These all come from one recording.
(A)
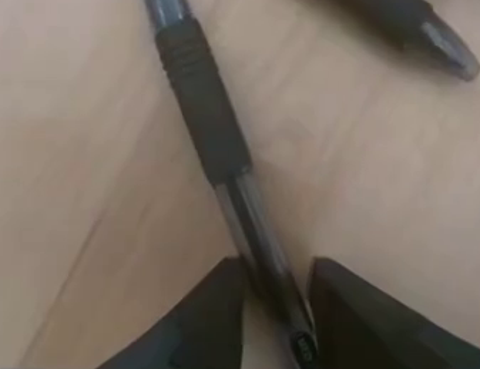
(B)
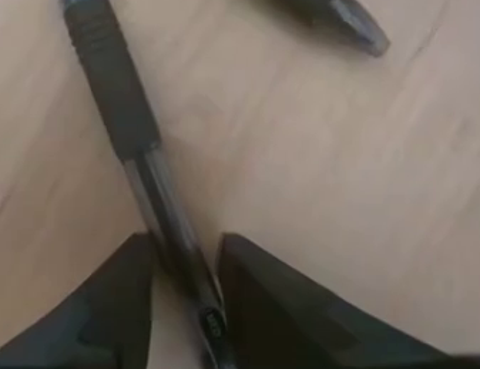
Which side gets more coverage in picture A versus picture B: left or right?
left
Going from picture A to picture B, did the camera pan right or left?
right
